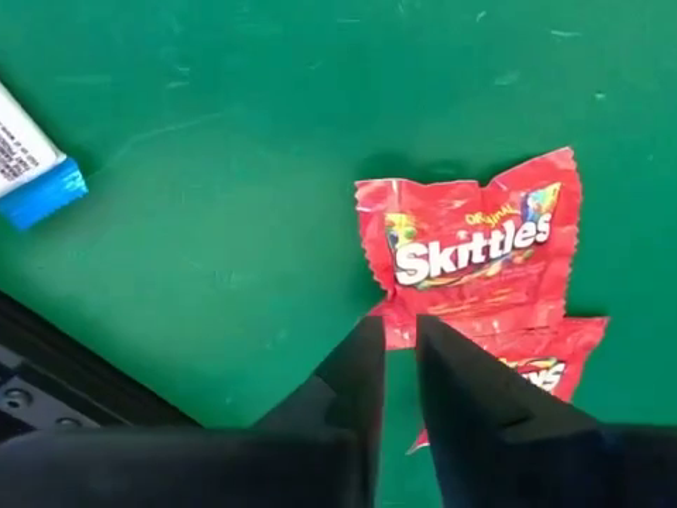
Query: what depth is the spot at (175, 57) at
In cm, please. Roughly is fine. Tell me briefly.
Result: From the viewpoint of this photo, the spot at (175, 57) is 13 centimetres away.
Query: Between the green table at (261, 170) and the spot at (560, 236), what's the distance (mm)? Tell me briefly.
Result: The green table at (261, 170) and the spot at (560, 236) sit about 106 millimetres from each other.
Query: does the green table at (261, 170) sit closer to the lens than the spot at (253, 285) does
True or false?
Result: True.
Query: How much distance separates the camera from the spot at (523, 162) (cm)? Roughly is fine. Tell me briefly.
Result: The distance from the camera to the spot at (523, 162) is 15 centimetres.
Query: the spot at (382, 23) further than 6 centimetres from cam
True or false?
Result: True.
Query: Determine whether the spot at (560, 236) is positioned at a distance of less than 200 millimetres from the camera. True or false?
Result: True.
